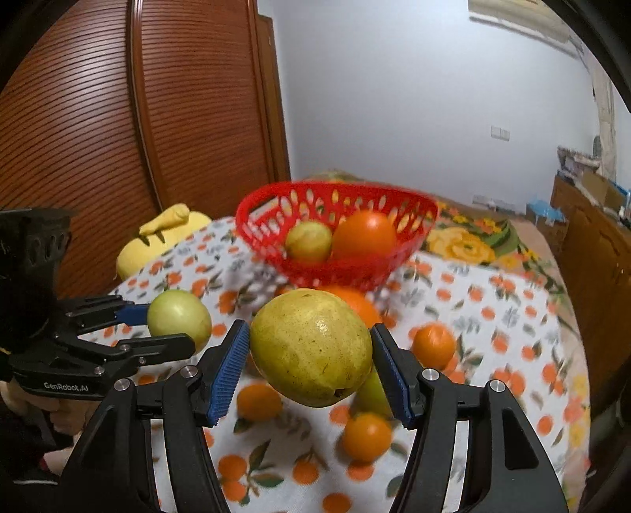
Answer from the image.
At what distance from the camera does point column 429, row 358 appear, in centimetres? 18.5 cm
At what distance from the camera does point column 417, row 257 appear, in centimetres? 34.4 cm
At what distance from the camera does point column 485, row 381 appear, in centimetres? 16.7 cm
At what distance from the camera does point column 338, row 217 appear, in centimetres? 38.9 cm
